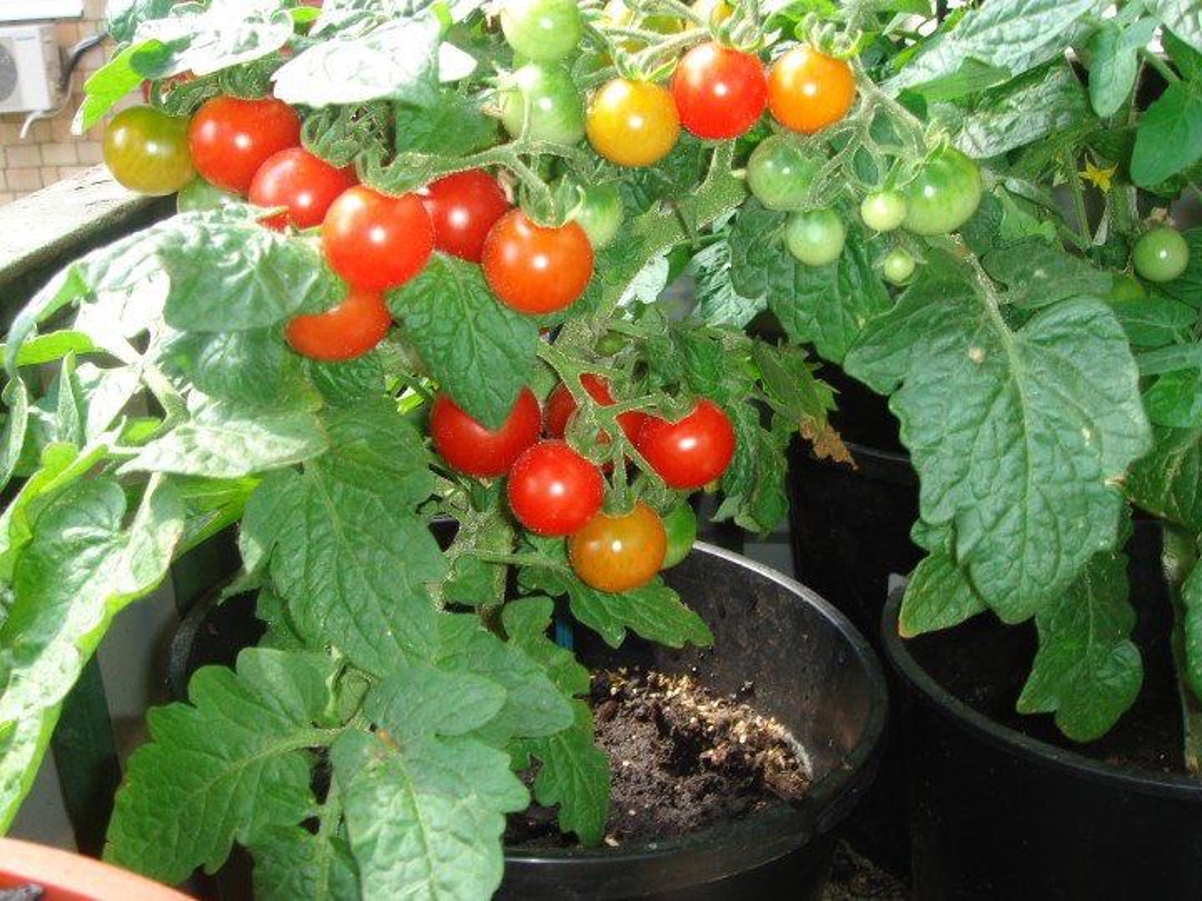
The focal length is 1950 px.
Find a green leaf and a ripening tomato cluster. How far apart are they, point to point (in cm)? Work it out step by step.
Green leaf: at (1010, 427), depth ≈ 46.4 cm
Ripening tomato cluster: at (580, 481), depth ≈ 49.7 cm
Difference across the image ≈ 10.4 cm
Depth difference = 49.7 - 46.4 = 3.3 cm
Straight-line distance = sqrt(difference across the image^2 + depth difference^2) = sqrt(10.4^2 + 3.3^2) = 10.9 cm
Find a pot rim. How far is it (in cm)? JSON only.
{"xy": [783, 815], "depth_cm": 50.8}
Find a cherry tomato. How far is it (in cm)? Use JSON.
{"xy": [239, 137], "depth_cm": 44.5}
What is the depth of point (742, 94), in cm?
43.2
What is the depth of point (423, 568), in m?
0.454
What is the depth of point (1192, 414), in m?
0.510
